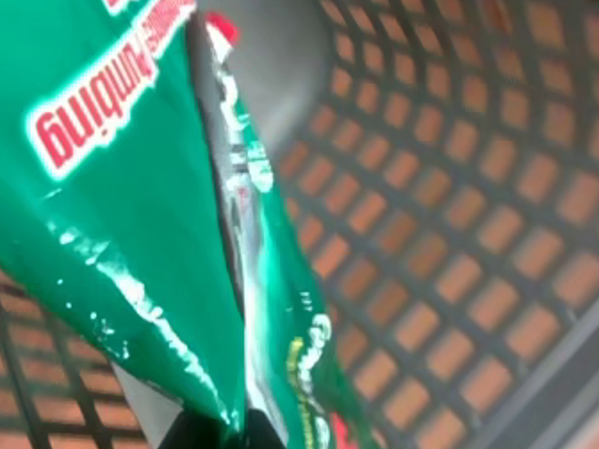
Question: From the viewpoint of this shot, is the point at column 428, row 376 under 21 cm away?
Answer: no

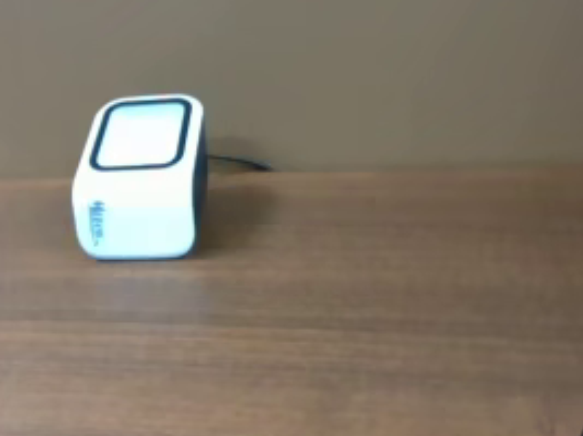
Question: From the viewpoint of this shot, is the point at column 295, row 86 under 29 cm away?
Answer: no

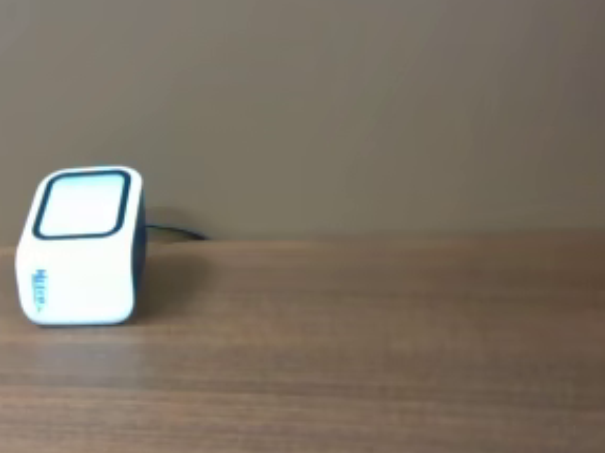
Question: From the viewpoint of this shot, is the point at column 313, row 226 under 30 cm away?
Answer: no

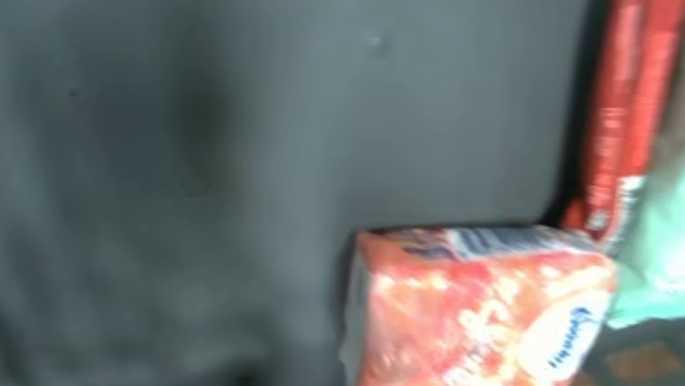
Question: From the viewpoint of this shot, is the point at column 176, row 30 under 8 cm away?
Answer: no

